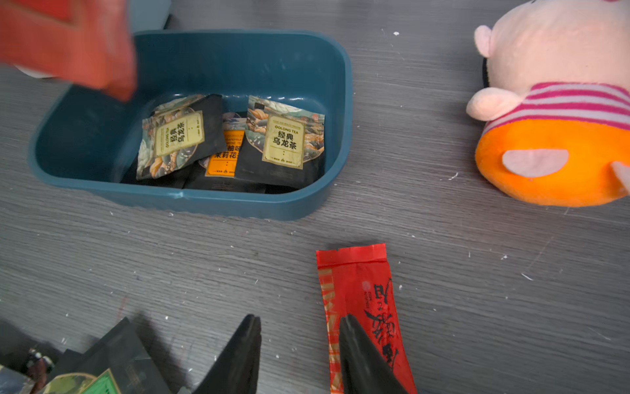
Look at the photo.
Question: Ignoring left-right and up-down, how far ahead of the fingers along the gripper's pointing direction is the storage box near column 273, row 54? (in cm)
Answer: 19.0 cm in the pointing direction.

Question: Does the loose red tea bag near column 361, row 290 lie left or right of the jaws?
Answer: The loose red tea bag near column 361, row 290? right.

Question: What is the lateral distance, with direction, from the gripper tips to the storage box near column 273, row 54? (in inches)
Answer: Close to 1.3 in to the left.

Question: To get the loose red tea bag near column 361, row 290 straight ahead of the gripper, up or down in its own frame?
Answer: In gripper coordinates, the vertical direction toward the loose red tea bag near column 361, row 290 is down.

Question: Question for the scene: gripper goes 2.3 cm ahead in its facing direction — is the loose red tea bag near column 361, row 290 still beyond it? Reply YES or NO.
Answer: YES.

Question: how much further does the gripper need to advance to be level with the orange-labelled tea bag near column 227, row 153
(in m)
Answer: About 0.131 m.

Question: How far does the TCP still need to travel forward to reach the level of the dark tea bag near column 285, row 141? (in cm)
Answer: Around 13.8 cm forward.

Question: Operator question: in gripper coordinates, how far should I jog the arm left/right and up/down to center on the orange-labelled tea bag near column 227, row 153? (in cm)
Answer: Move 7.2 cm to the left and 3.3 cm up.

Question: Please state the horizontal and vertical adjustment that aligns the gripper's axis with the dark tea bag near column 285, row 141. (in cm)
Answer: Aligning the claw with the dark tea bag near column 285, row 141 in the gripper's frame takes 2.0 cm to the left and 4.1 cm up.

